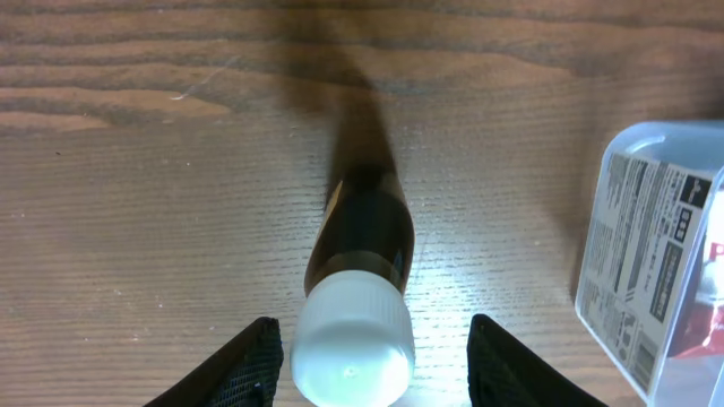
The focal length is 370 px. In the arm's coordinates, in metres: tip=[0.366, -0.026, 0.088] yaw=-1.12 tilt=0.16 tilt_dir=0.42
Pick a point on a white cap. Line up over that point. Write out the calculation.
White cap: at (353, 346)
Where the gripper would land: (361, 334)
Error right in the picture ≈ -0.002 m
Error up in the picture ≈ 0.008 m (measured parallel to the ground, though from here the point appears below the landing spot)
Picture right, in the arm's axes = (cos(yaw), sin(yaw)) = (cos(-1.12), sin(-1.12)) = (0.436, -0.900)
Picture up, in the arm's axes = (-sin(yaw), cos(yaw)) = (0.900, 0.436)
Move = error right * picture right + error up * picture up = -0.002 * (0.436, -0.900) + 0.008 * (0.900, 0.436) = (0.006, 0.005) m
New position = tip + move = (0.366, -0.026) + (0.006, 0.005) = (0.372, -0.021) m
Length of the move = sqrt(0.006^2 + 0.005^2) = 0.008 m
Lined up before the move (within 0.02 m)? 0.008 < 0.02, so yes
